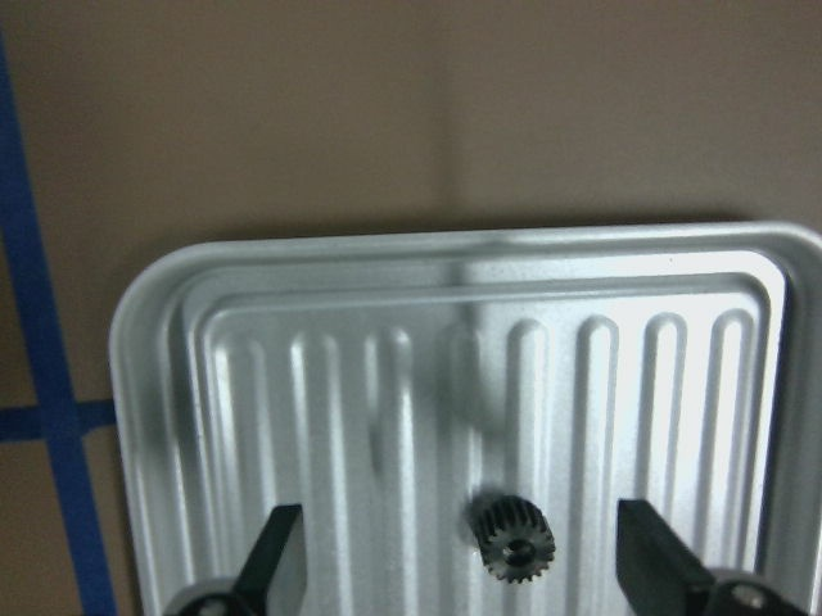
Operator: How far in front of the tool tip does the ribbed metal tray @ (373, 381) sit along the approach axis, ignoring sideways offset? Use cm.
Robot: About 1.4 centimeters
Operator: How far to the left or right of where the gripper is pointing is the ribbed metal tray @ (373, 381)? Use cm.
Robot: 2.3 centimeters to the left
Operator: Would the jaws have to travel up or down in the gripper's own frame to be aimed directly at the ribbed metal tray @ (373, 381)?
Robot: Up
